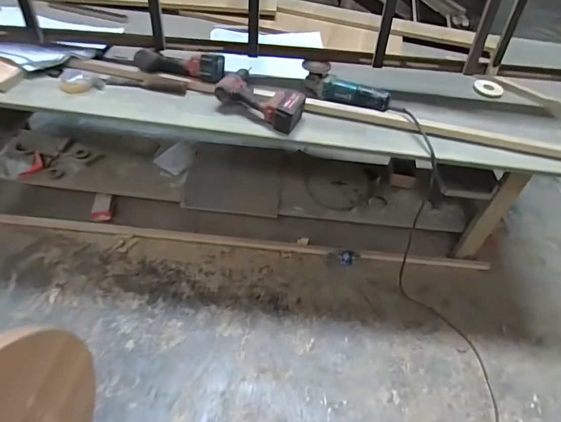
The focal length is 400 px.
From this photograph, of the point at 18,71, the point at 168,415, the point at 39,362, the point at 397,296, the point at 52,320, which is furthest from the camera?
the point at 397,296

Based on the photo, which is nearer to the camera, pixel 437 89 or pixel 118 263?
pixel 437 89

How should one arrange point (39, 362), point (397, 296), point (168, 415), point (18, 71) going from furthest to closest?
point (397, 296), point (168, 415), point (18, 71), point (39, 362)

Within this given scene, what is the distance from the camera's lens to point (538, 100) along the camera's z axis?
130.6 cm

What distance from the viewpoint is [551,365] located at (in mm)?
1453

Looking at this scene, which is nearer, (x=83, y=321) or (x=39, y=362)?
(x=39, y=362)

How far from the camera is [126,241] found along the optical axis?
5.448ft

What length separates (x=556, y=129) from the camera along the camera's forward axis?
1.254 metres

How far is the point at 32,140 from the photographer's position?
175.9cm

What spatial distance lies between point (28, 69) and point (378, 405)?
4.941ft

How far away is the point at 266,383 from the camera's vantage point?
1.344 m

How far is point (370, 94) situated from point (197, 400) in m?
1.095

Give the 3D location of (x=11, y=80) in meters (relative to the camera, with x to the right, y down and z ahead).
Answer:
(-0.752, -0.365, 1.113)

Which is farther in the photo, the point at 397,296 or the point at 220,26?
the point at 397,296

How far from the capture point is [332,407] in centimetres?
131.9

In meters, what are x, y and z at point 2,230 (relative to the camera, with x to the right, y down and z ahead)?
(-1.096, 0.077, 1.570)

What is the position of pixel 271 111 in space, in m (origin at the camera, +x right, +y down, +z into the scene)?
(-0.025, -0.265, 1.065)

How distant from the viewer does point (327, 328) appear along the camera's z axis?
150.0 cm

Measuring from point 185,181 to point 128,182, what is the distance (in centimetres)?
25.3

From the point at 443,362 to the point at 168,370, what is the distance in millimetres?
979

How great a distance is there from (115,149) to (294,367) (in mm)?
1209

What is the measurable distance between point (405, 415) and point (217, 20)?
1.532 meters

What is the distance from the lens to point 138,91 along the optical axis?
46.33 inches
